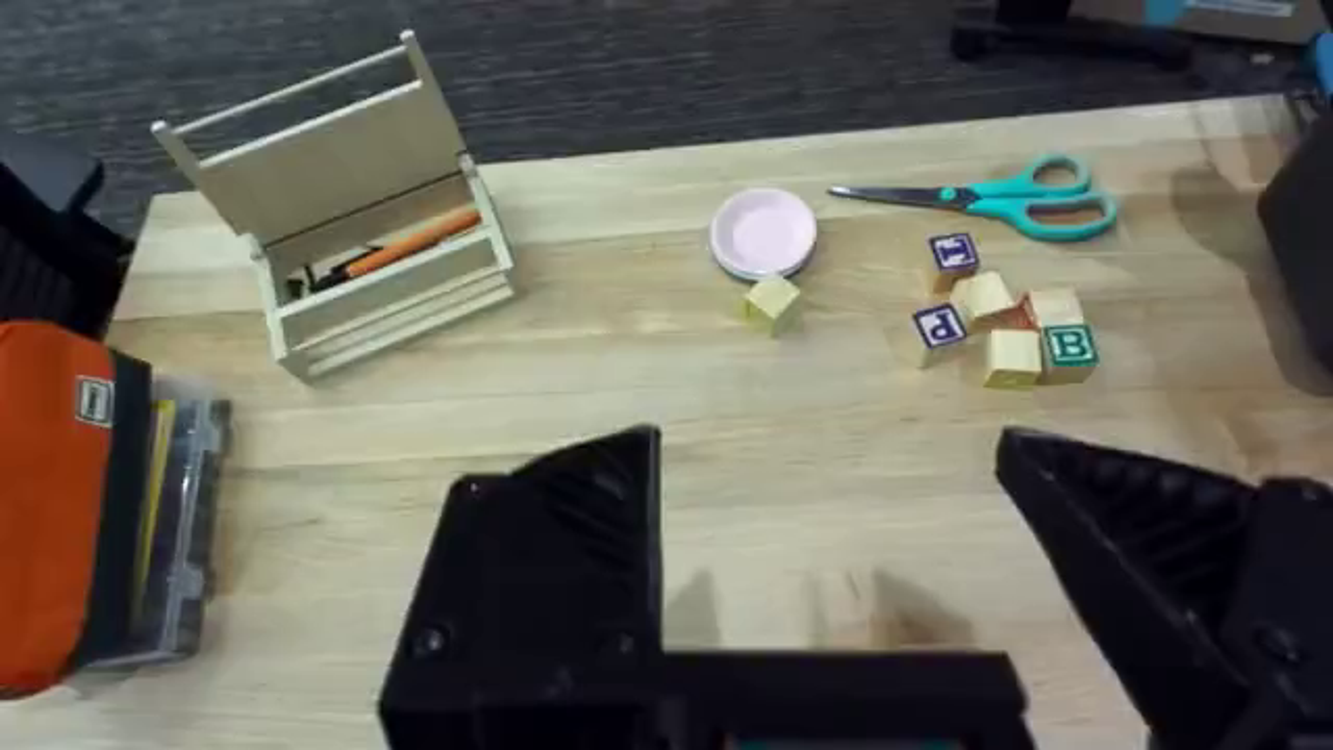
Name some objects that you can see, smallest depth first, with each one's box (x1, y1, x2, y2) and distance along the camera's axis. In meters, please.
wooden letter block: [808, 571, 891, 650]; 0.475 m
orange black bag: [0, 323, 152, 698]; 0.494 m
wooden letter block: [1041, 325, 1100, 385]; 0.500 m
wooden letter block: [985, 329, 1041, 390]; 0.504 m
wooden letter block: [1023, 290, 1085, 329]; 0.516 m
wooden letter block: [906, 302, 966, 367]; 0.518 m
wooden letter block: [950, 271, 1021, 333]; 0.524 m
wooden letter block: [741, 275, 800, 335]; 0.541 m
wooden letter block: [929, 233, 979, 294]; 0.541 m
clear plastic case: [85, 377, 229, 671]; 0.557 m
teal scissors: [829, 154, 1118, 242]; 0.577 m
wooden box: [152, 31, 514, 379]; 0.587 m
pink bowl: [710, 188, 816, 281]; 0.599 m
orange pen: [312, 206, 481, 292]; 0.626 m

